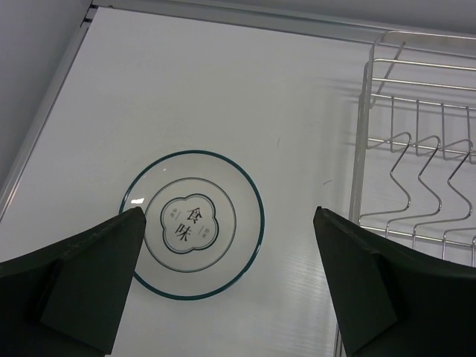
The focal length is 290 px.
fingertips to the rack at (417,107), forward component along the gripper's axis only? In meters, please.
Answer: 0.243
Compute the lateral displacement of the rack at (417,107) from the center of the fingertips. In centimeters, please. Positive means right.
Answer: +24.9
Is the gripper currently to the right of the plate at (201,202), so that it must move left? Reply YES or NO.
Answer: YES
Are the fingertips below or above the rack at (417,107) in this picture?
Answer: below
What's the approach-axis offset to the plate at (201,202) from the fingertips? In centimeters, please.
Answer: 13.6
